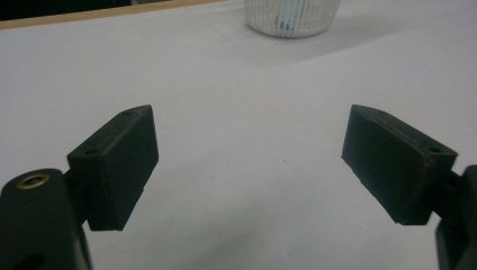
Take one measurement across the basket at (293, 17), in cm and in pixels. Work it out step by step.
Actual size ≈ 11.5 cm
Edges: (245, 19), (333, 19)
Size in pixels = 333 - 245 = 88 px
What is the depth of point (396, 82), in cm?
25.4
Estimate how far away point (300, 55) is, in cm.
28.6
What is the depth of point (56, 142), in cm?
17.3
